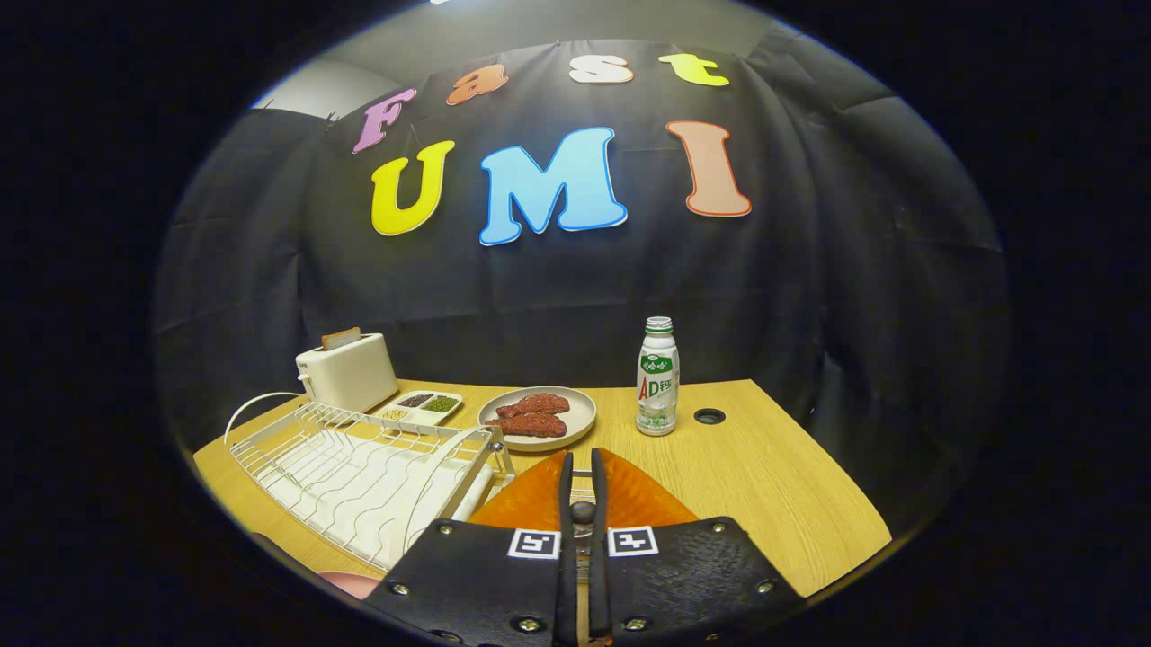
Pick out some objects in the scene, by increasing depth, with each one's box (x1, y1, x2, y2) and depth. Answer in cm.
white plastic bottle: [636, 316, 680, 436]; 38.0 cm
white toaster: [296, 333, 398, 412]; 47.2 cm
white round plate: [477, 386, 596, 452]; 47.9 cm
blue letter: [479, 127, 627, 246]; 53.9 cm
yellow letter: [371, 140, 455, 236]; 63.7 cm

